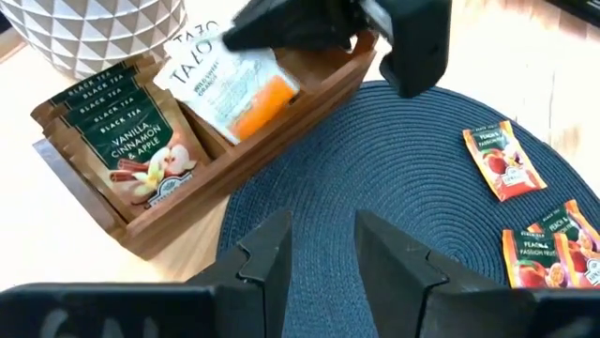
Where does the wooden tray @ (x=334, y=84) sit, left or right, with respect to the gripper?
right
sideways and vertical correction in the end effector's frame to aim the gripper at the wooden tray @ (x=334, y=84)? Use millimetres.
right: 15 / up: 37
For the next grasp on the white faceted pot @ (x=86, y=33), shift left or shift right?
left
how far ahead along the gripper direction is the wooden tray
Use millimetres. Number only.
157
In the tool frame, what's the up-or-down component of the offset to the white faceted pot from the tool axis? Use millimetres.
up: 74
